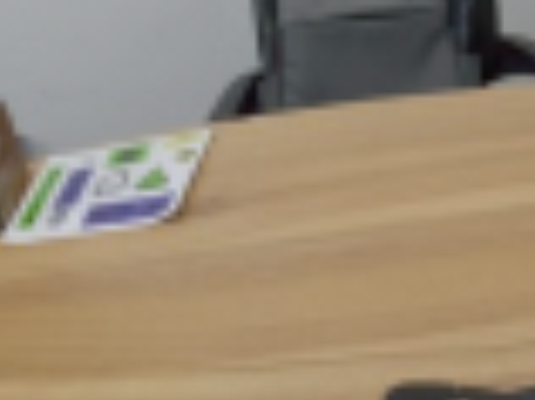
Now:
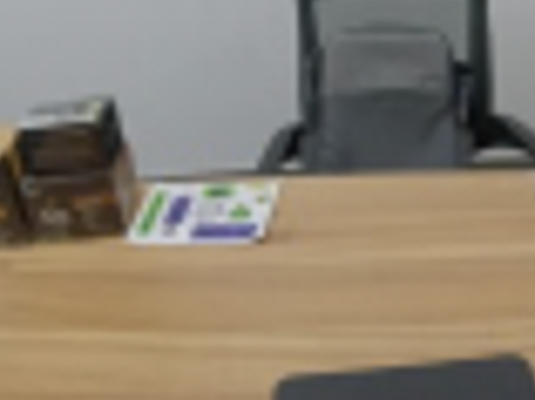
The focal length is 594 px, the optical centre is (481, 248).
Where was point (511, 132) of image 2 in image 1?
[525, 53]
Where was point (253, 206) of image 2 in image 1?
[172, 168]
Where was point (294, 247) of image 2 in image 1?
[228, 221]
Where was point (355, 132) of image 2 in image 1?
[326, 66]
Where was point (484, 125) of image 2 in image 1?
[491, 48]
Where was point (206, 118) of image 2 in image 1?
[168, 90]
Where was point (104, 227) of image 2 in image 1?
out of view
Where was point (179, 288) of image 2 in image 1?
[57, 304]
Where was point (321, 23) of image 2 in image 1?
out of view
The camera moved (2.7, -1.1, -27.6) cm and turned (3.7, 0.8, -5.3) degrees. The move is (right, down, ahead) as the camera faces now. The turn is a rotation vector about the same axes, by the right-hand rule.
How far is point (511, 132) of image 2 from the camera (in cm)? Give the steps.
In image 1: (525, 53)
Lens distortion: too large to triangulate
Estimated depth ≈ 129.7 cm
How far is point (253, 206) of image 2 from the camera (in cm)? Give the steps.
In image 1: (172, 168)
Lens distortion: too large to triangulate
Estimated depth ≈ 75.4 cm
